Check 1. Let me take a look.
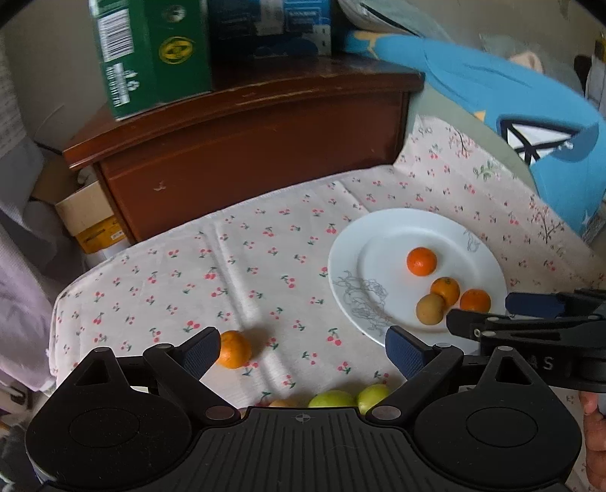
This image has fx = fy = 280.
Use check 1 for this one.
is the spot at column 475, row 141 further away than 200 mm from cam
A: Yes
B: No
A: Yes
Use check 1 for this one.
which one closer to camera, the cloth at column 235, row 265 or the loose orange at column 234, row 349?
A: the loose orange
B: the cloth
A: the loose orange
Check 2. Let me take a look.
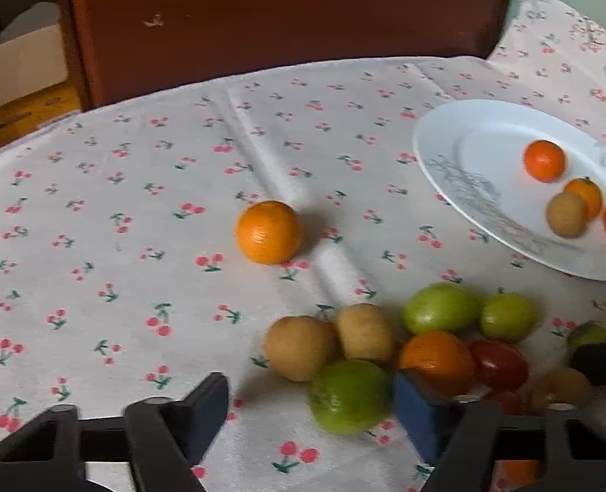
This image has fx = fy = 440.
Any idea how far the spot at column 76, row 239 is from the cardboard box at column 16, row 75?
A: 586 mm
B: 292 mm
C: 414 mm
B: 292 mm
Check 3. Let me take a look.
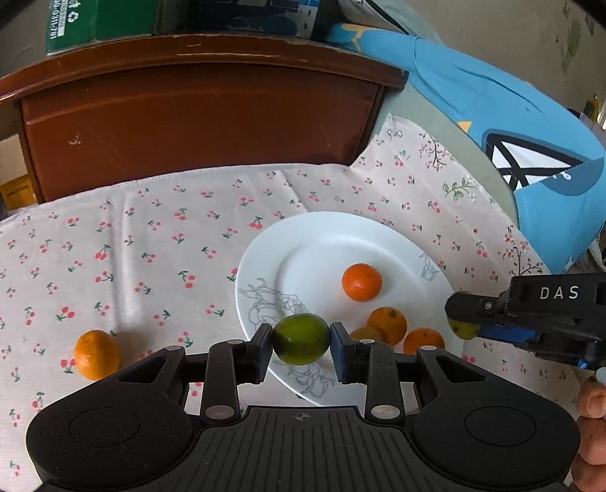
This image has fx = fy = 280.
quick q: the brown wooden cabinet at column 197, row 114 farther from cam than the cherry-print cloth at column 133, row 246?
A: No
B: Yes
B: Yes
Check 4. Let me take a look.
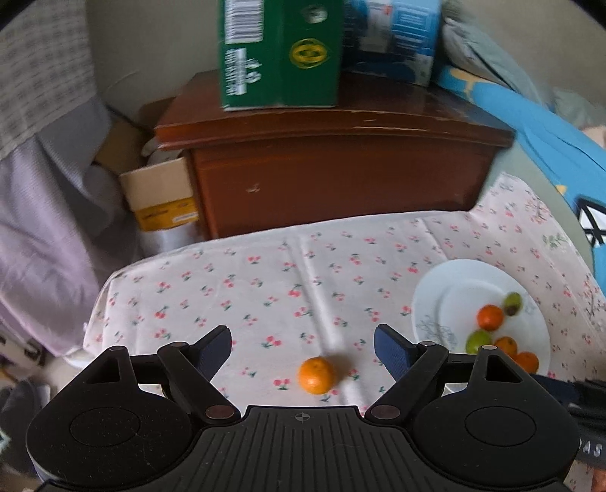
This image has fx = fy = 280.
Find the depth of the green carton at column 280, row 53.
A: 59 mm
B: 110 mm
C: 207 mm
C: 207 mm
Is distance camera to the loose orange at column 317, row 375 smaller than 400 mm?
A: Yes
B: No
A: Yes
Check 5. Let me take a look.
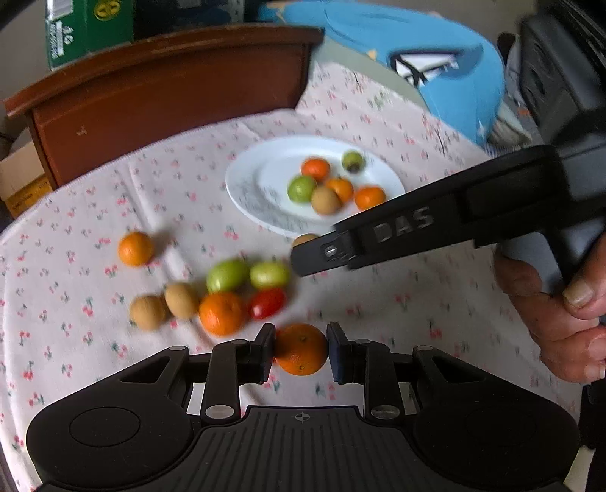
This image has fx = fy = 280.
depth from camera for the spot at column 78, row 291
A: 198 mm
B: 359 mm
A: 198 mm
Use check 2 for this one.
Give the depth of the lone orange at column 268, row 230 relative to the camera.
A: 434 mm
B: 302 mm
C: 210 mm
C: 210 mm
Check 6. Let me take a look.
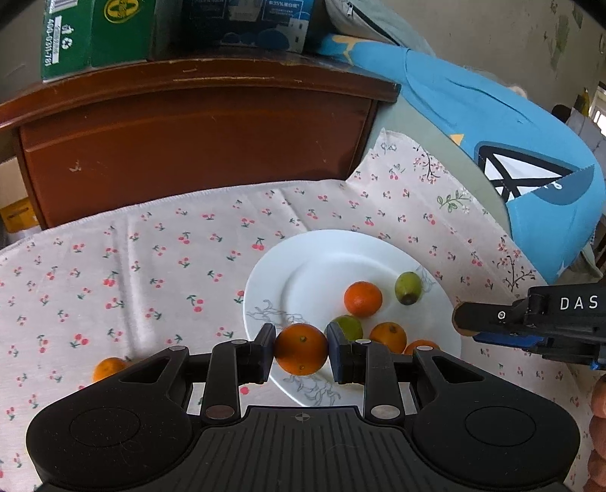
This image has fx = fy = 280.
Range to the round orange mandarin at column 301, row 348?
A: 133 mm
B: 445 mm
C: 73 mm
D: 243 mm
A: 133 mm
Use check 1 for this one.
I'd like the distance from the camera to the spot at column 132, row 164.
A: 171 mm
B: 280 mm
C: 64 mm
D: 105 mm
B: 280 mm
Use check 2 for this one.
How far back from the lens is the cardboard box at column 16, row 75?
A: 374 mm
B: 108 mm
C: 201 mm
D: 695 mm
A: 374 mm
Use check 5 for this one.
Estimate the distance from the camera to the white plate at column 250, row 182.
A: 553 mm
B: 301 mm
B: 301 mm
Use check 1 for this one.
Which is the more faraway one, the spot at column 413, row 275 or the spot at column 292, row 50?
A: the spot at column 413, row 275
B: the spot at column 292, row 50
B: the spot at column 292, row 50
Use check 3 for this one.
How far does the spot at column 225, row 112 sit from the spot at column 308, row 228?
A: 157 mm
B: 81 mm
A: 157 mm
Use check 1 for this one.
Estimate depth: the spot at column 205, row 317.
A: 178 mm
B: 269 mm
B: 269 mm
